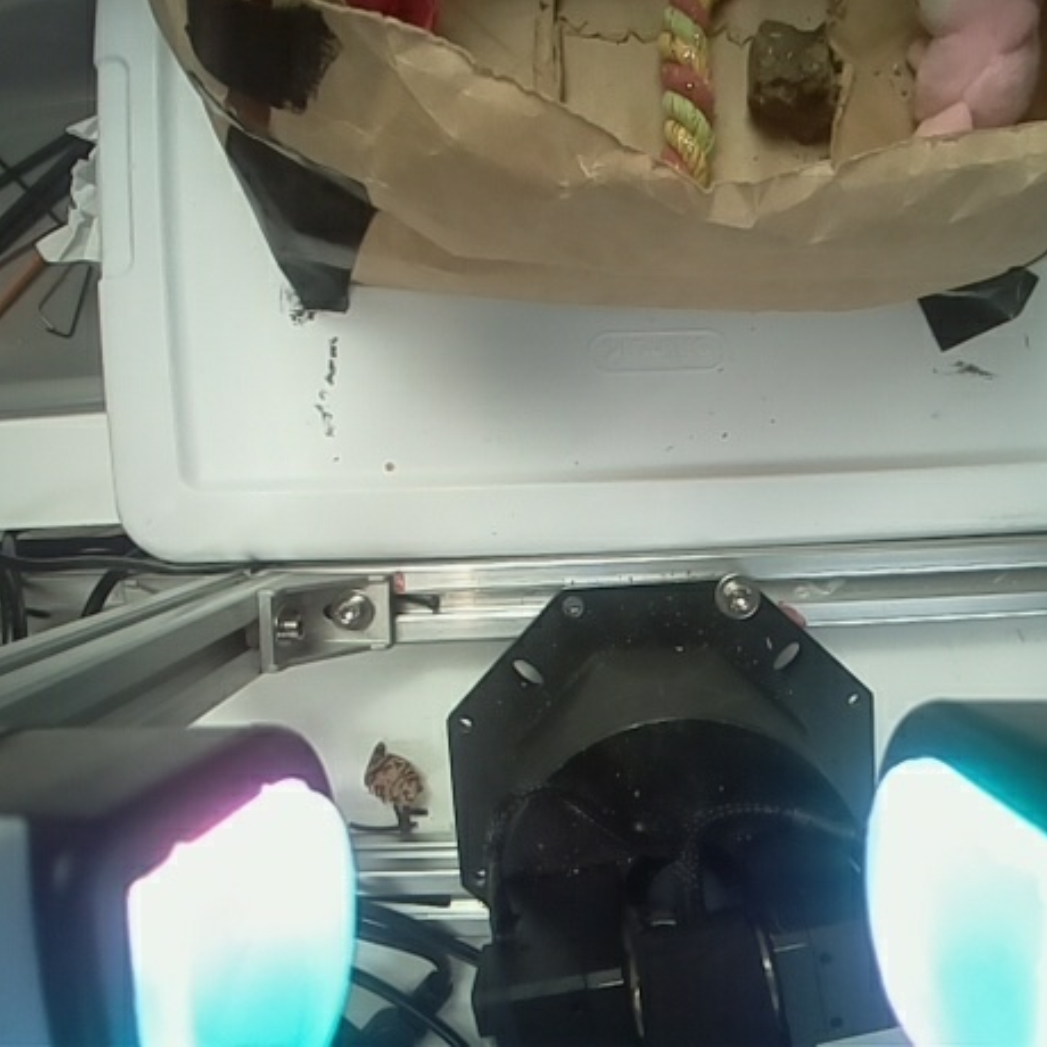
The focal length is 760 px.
Query: How much jaw opening does the rock require?
Result: 3.2 cm
Query: Now find how far the rock @ (795, 76) is from the aluminium rail @ (497, 602).
Result: 22.4 cm
